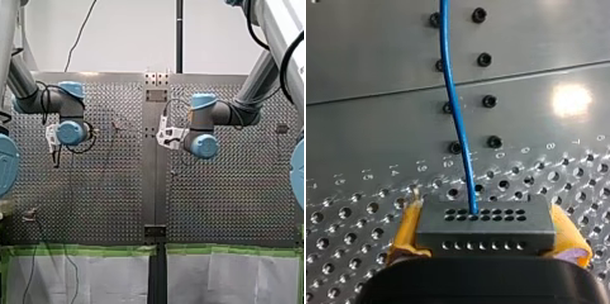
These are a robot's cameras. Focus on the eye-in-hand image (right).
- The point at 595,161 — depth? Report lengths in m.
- 0.295 meters
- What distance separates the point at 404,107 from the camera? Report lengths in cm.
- 28.0 centimeters
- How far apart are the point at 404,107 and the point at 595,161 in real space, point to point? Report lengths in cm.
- 15.3 centimeters
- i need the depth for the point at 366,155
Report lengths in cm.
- 28.3 centimeters
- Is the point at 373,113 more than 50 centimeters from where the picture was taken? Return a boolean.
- false
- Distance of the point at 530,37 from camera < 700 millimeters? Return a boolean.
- true
